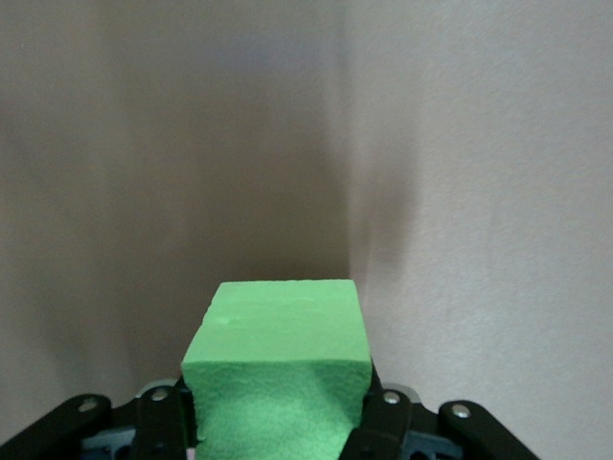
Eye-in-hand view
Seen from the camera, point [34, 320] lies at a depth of 21.6 cm.
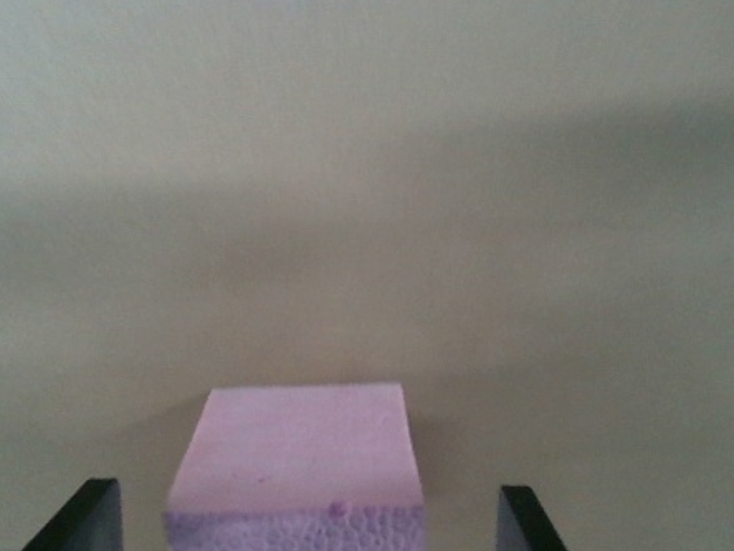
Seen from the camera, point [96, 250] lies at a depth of 18.1 cm.
